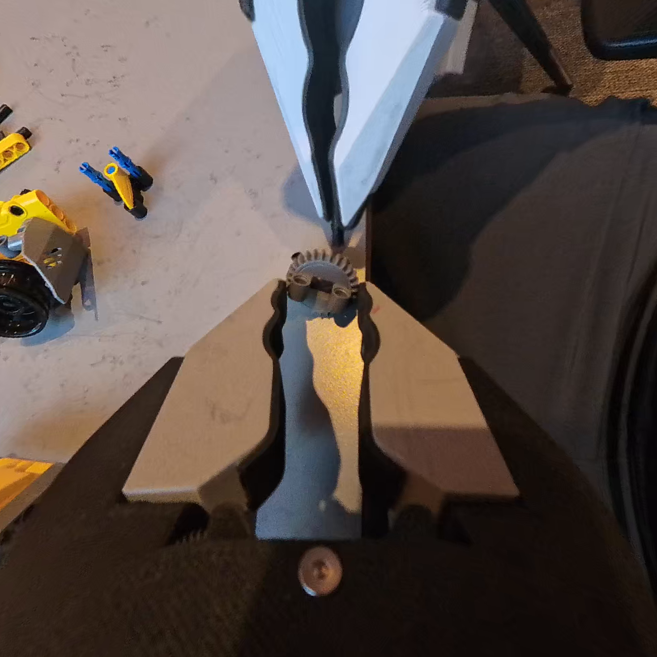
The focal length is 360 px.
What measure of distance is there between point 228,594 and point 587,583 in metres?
0.051

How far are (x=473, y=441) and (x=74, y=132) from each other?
0.257 metres

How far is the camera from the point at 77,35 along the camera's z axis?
0.221m

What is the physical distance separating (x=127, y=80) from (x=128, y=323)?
14.8 cm

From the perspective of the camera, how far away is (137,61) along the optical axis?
8.18 inches

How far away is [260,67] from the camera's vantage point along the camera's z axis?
0.629ft

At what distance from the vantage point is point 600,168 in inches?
9.17

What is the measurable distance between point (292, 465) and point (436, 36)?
14.4cm

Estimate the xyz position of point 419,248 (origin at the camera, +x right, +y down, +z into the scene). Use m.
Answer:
(0.065, -0.058, 0.258)

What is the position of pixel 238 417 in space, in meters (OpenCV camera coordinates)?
(-0.019, 0.019, 0.078)

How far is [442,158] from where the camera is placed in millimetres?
263

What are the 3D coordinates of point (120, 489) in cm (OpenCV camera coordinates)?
(-3.7, 2.8, 6.4)

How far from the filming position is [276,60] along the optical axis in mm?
110

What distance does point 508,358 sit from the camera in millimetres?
229

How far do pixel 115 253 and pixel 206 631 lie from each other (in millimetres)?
181

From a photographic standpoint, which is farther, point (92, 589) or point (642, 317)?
point (642, 317)

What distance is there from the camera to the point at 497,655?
0.044 meters

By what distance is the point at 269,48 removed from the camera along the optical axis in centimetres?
11.0

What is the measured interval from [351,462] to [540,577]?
9.1 centimetres
